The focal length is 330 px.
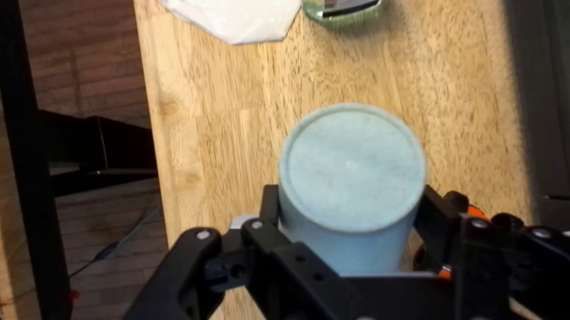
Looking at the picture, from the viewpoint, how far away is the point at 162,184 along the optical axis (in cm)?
29.1

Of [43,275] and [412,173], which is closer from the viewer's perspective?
[412,173]

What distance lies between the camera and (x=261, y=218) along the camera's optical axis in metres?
0.125

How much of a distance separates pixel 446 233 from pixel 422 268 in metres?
0.123

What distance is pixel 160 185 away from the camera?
0.959 feet

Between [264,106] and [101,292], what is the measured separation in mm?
1327

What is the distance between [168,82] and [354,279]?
0.255 meters

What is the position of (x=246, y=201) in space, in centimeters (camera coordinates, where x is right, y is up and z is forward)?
(-3.6, -3.4, 28.2)

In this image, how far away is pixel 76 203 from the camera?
4.144 ft

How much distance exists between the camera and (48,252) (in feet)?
1.332

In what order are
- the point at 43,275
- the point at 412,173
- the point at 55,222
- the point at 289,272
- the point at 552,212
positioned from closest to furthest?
the point at 289,272, the point at 412,173, the point at 552,212, the point at 43,275, the point at 55,222

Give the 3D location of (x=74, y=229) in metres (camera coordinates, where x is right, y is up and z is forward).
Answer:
(-0.822, -0.261, 1.265)

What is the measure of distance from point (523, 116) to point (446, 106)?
0.059 m

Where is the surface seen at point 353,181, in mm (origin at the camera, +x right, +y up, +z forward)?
(23, -7, 114)

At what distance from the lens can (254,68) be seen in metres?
0.283

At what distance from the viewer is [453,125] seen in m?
0.268

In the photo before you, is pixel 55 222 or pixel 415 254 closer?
pixel 415 254

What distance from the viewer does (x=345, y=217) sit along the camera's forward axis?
110 millimetres

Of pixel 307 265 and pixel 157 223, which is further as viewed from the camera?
pixel 157 223

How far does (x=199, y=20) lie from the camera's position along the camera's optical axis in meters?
0.287

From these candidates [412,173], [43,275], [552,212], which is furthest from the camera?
[43,275]

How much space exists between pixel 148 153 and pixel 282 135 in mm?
542

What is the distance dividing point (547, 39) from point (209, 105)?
272mm
